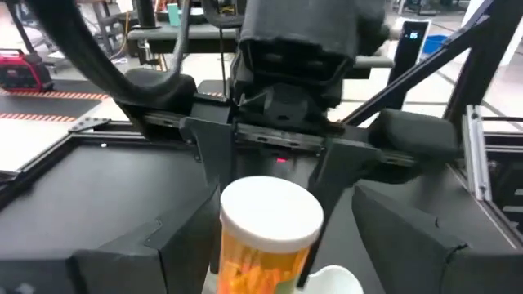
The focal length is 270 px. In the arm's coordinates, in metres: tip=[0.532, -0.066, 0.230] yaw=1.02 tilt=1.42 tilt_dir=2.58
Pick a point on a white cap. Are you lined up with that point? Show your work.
White cap: at (271, 209)
Where the gripper would land if it went straight down: (287, 207)
Error right in the picture ≈ -0.006 m
Error up in the picture ≈ -0.001 m
Picture right, in the arm's axes = (cos(yaw), sin(yaw)) = (cos(1.02), sin(1.02)) = (0.523, 0.852)
Picture up, in the arm's axes = (-sin(yaw), cos(yaw)) = (-0.852, 0.523)
Move = error right · picture right + error up · picture up = -0.006 · (0.523, 0.852) + (-0.001) · (-0.852, 0.523) = (-0.002, -0.006) m
Target = tip + move = (0.532, -0.066) + (-0.002, -0.006) = (0.530, -0.072) m
Length of the move = √((-0.002)² + (-0.006)²) = 0.006 m
Lined up (within 0.02 m)? 0.006 < 0.02, so yes
